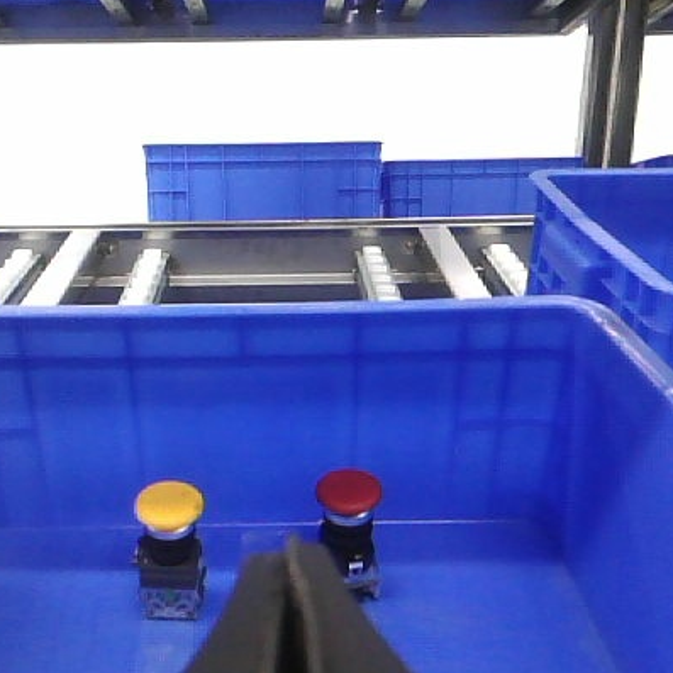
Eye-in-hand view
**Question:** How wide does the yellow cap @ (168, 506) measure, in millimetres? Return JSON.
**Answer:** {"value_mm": 37}

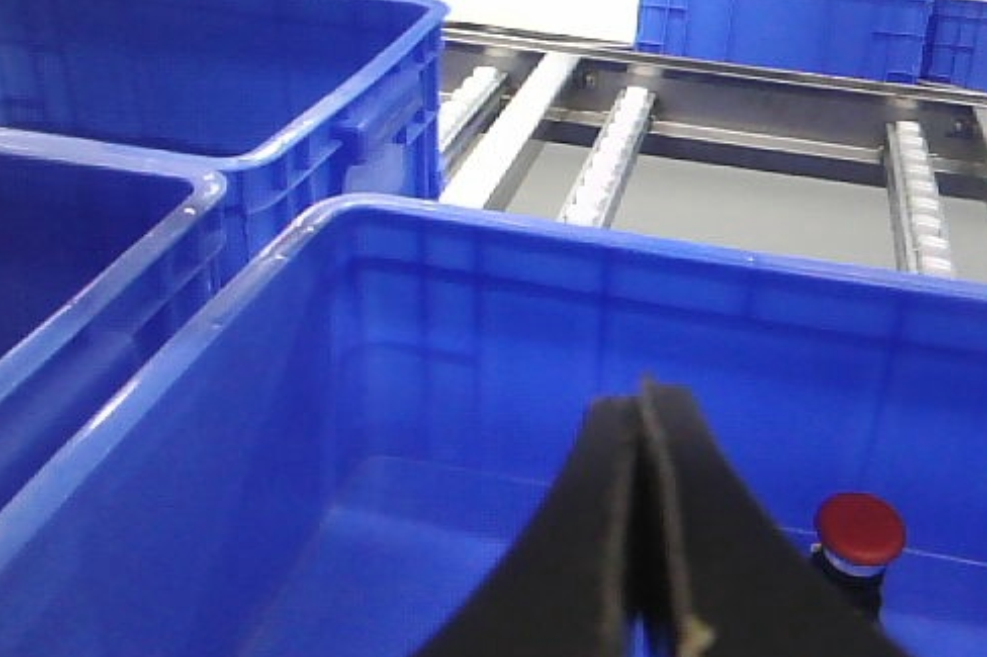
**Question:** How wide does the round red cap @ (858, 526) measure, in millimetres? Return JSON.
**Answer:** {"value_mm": 38}

